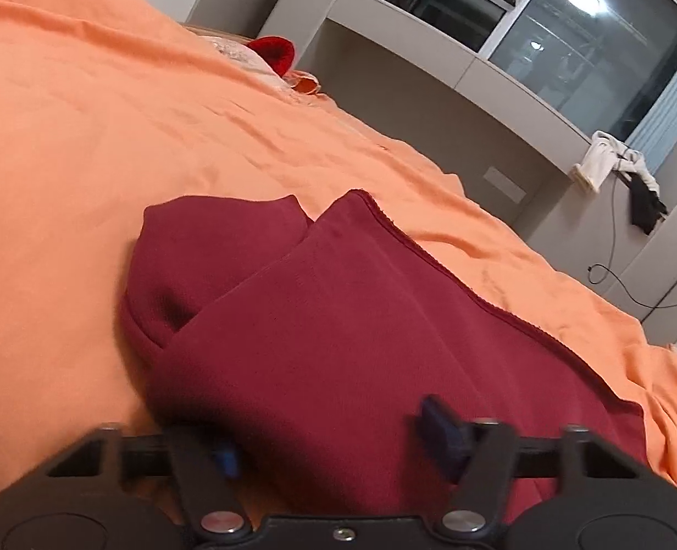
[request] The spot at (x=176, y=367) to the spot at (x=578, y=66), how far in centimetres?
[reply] Approx. 284.4 cm.
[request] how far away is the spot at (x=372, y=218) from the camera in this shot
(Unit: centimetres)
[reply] Approx. 30.7 cm.
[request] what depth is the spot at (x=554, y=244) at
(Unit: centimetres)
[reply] Approx. 167.8 cm.
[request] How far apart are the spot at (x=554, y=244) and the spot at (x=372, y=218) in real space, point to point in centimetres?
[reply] Approx. 166.9 cm.
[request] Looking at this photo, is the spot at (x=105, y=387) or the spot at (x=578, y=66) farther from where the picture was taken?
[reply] The spot at (x=578, y=66).
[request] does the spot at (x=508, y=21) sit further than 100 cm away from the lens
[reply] Yes.
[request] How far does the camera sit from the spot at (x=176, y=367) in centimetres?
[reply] Approx. 10.4 cm.
